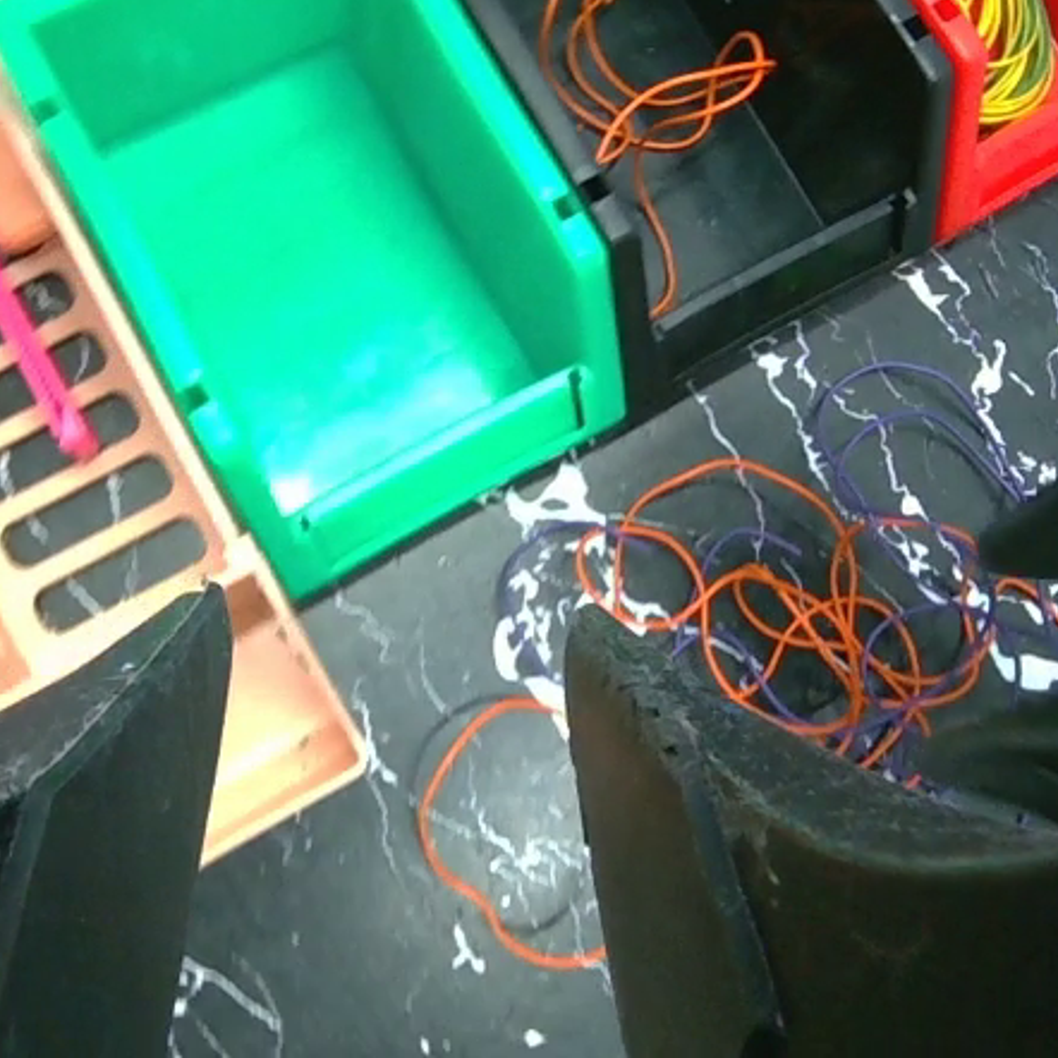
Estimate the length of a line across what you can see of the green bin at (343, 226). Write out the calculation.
Actual span ≈ 12.1 cm
Edges: (130, 310), (519, 103)
Span in pixels = √((519 - 130)² + (310 - 103)²) = 441 px
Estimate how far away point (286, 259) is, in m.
0.35
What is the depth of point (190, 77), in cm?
34.2
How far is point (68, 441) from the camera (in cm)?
31.5
